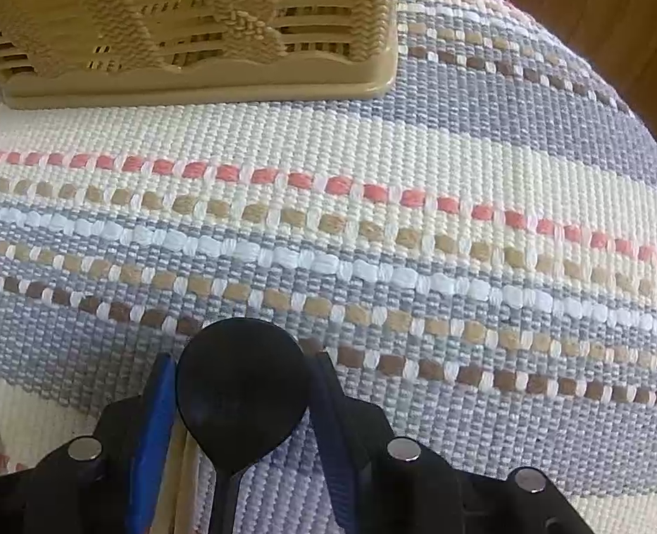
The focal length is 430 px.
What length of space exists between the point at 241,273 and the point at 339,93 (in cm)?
7.6

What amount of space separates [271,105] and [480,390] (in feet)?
0.412

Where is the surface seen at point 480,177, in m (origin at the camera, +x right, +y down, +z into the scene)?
(0.057, -0.032, 0.150)

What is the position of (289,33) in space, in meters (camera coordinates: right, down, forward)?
(-0.010, -0.075, 0.125)

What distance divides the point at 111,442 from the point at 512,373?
0.119 meters

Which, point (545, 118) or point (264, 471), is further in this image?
point (545, 118)

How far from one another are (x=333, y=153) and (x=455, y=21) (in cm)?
9.3

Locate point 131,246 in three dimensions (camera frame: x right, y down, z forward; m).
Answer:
(-0.069, -0.007, 0.141)

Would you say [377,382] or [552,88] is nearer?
[377,382]

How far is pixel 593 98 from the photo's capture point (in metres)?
0.161

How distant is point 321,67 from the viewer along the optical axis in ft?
0.464

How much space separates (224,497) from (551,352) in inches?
4.46

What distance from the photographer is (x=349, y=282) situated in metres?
0.139

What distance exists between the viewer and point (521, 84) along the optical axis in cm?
16.1

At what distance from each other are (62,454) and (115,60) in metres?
0.132

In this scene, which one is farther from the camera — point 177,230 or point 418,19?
point 418,19

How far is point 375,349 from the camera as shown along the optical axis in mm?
134

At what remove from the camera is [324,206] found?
5.74 inches

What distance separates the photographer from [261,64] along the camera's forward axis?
13.7 cm

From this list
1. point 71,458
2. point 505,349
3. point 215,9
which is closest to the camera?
point 71,458

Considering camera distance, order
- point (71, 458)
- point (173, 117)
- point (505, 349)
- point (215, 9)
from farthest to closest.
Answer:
point (173, 117)
point (505, 349)
point (215, 9)
point (71, 458)

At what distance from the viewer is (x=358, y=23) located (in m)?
0.121

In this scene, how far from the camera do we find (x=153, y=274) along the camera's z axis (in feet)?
0.455
